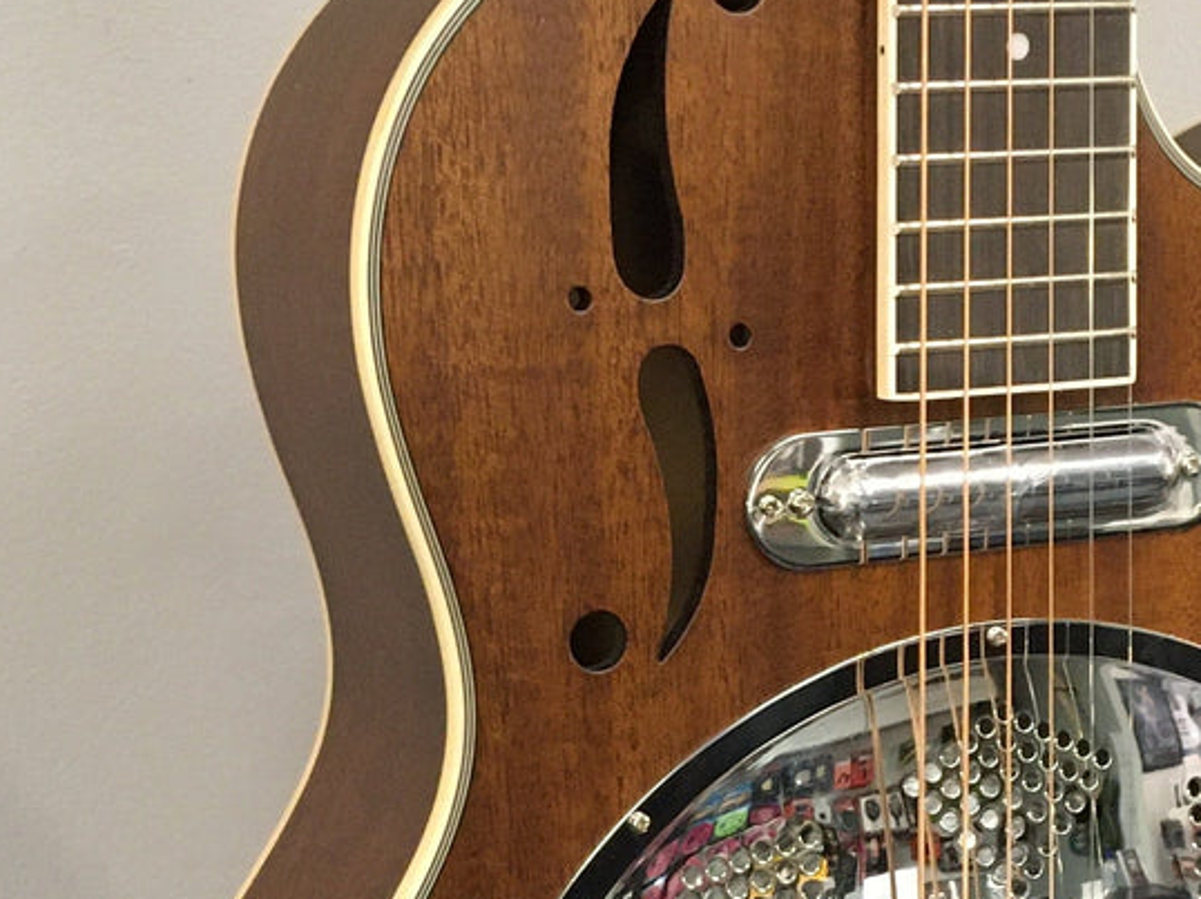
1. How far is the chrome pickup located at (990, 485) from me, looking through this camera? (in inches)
Roughly 33.1 in
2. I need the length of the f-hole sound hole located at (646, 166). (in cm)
Roughly 6.5 cm
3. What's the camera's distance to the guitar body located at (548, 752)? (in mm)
Roughly 815 mm
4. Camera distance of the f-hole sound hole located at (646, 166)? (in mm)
Roughly 813 mm
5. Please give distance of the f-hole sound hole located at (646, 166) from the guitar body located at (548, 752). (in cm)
Roughly 13.1 cm
